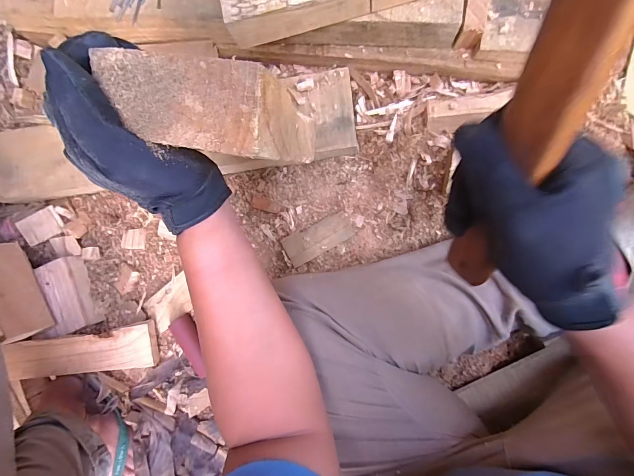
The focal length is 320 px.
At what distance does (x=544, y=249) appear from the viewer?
19.6cm

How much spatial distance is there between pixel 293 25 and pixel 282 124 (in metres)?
0.212

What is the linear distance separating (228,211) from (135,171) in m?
0.088

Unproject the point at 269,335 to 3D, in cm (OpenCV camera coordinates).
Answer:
(-4.3, 8.9, 29.7)

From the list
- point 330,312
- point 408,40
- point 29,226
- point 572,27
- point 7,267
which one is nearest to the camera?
point 572,27

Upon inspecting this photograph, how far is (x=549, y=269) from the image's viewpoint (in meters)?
0.199

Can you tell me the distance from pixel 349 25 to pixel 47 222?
60.1 cm

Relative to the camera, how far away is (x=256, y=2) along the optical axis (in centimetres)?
37.4

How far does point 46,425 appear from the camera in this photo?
17.79 inches

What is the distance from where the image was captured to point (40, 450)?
15.89 inches

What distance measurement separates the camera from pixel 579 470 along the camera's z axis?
0.336m

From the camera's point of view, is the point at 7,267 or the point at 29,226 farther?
the point at 29,226

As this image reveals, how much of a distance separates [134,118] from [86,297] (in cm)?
49.1

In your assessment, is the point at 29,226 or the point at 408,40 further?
the point at 29,226

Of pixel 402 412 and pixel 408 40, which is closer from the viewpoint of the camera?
pixel 402 412

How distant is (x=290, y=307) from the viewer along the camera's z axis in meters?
0.371

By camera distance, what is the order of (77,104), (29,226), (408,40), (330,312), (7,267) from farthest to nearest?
1. (29,226)
2. (7,267)
3. (408,40)
4. (330,312)
5. (77,104)

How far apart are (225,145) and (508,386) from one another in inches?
19.95

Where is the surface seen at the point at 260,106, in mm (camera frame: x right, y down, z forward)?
(-38, -87, 216)

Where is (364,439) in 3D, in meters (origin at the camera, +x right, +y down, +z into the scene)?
(0.052, 0.224, 0.361)

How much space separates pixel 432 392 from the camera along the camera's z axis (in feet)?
1.396

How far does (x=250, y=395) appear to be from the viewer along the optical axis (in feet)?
0.924

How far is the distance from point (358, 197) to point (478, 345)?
0.865 feet
